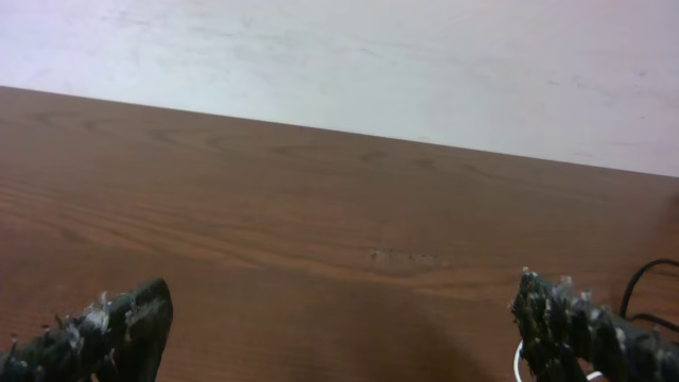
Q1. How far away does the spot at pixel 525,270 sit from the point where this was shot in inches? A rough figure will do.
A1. About 14 inches.

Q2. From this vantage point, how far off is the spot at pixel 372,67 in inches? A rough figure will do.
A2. About 22 inches.

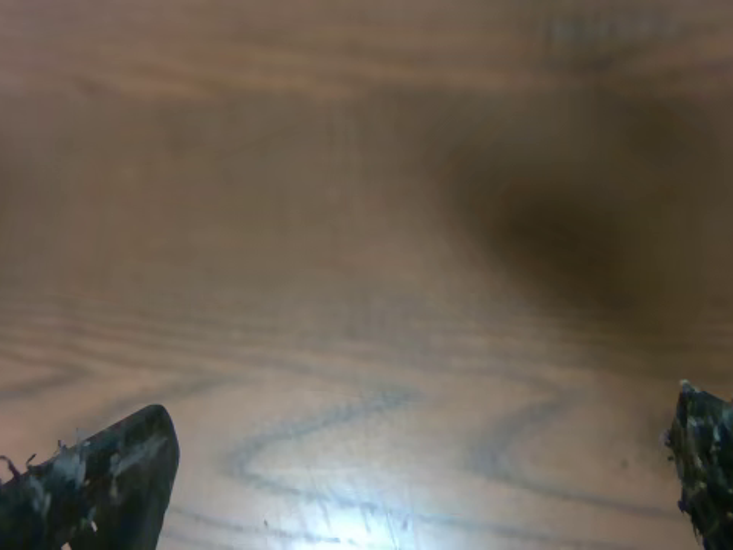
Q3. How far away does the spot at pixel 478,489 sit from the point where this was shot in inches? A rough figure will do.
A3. About 10 inches.

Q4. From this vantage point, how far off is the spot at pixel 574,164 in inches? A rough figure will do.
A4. About 11 inches.

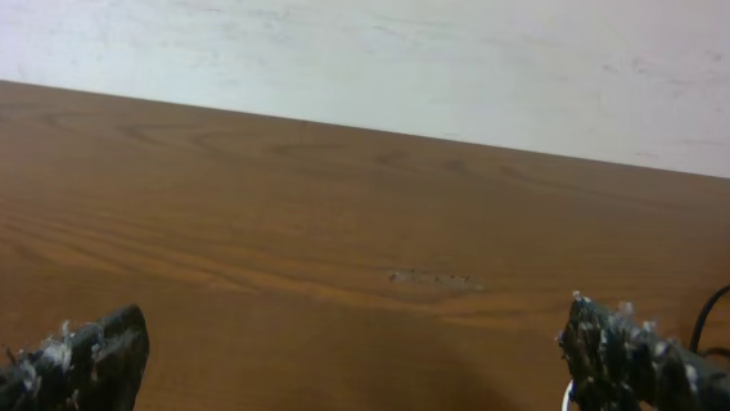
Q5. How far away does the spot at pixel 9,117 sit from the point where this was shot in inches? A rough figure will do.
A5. About 20 inches.

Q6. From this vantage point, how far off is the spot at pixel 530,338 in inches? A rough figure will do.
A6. About 13 inches.

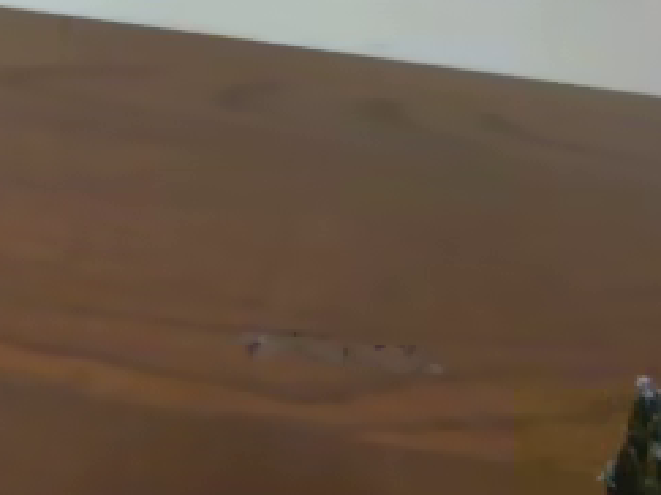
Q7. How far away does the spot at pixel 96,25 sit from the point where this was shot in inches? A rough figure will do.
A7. About 23 inches.

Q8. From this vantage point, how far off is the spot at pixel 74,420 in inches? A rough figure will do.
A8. About 12 inches.

